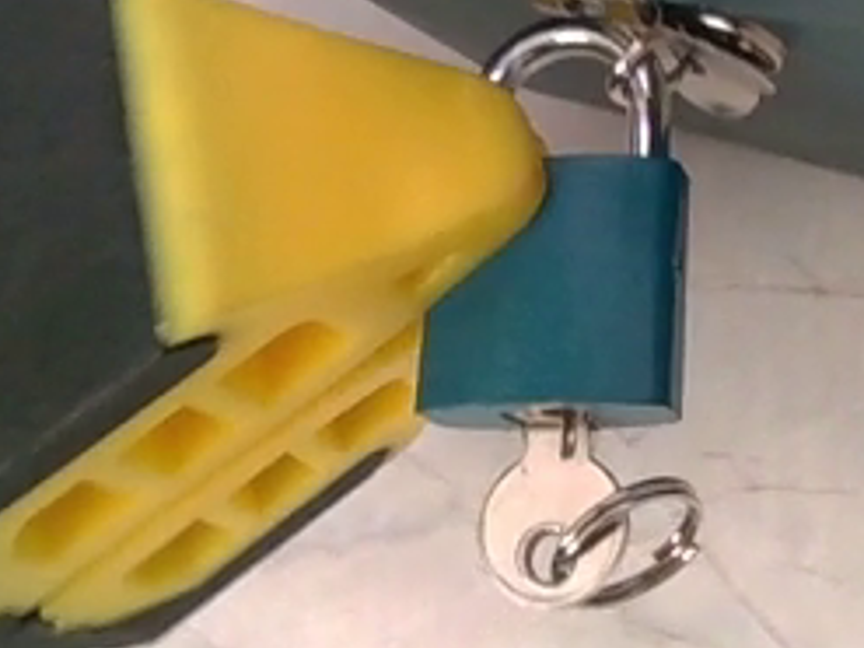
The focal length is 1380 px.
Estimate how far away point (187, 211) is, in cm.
11.1
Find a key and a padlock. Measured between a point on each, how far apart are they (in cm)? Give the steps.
Key: pixel (557, 481), depth: about 12.2 cm
Padlock: pixel (571, 316), depth: about 12.0 cm
Offset in the image plane: about 1.5 cm
Depth offset = 12.2 - 12.0 = 0.2 cm
Total distance = sqrt(offset in the image plane^2 + depth offset^2) = sqrt(1.5^2 + 0.2^2) = 1.5 cm
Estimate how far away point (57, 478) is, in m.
0.110
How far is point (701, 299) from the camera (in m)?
0.209
